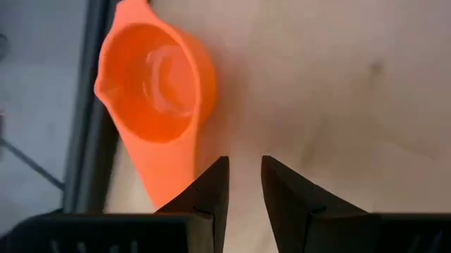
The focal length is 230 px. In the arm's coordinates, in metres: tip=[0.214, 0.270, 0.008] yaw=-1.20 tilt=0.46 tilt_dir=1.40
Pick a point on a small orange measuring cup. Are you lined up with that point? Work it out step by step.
Small orange measuring cup: at (156, 91)
Where the gripper would land: (255, 162)
Gap right in the picture ≈ -0.058 m
Gap up in the picture ≈ 0.039 m
Picture right, in the arm's axes = (cos(yaw), sin(yaw)) = (cos(-1.20), sin(-1.20)) = (0.362, -0.932)
Picture up, in the arm's axes = (-sin(yaw), cos(yaw)) = (0.932, 0.362)
Move = gap right · picture right + gap up · picture up = -0.058 · (0.362, -0.932) + 0.039 · (0.932, 0.362) = (0.015, 0.068) m
New position = tip + move = (0.214, 0.270) + (0.015, 0.068) = (0.229, 0.338) m
Length of the move = √(0.015² + 0.068²) = 0.070 m
Lined up (within 0.02 m)? 0.070 ≥ 0.02, so no
